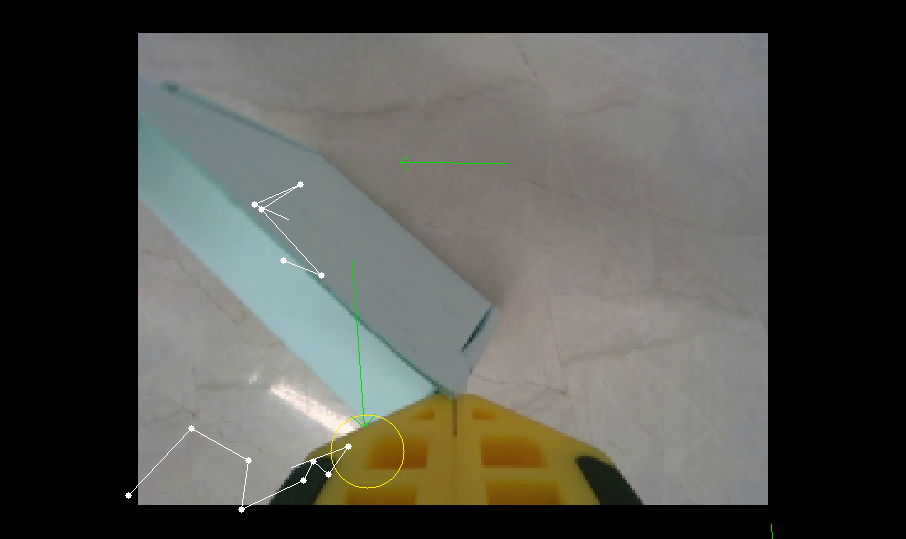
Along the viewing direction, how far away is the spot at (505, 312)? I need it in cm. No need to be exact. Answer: 23 cm
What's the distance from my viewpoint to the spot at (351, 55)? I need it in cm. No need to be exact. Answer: 24 cm
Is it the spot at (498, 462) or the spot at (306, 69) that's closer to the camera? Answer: the spot at (498, 462)
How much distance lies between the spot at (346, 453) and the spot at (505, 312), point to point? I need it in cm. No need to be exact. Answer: 17 cm
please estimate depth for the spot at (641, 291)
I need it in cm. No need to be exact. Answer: 22 cm
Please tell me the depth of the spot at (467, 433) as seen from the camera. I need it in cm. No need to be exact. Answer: 7 cm
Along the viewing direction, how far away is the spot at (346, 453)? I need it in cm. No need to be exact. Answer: 6 cm
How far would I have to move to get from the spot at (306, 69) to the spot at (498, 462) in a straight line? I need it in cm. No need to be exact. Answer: 26 cm
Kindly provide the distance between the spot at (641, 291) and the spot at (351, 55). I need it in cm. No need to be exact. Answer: 23 cm
